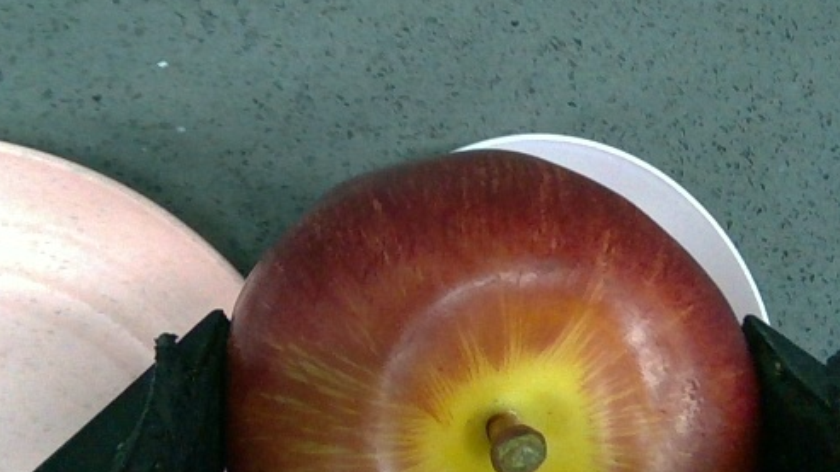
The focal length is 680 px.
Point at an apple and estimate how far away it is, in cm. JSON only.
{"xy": [494, 391], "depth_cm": 8.1}
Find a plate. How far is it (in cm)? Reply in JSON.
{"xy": [29, 276], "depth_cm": 18.5}
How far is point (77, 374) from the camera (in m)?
0.18
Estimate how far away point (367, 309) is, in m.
0.08
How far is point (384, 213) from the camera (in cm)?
8.6
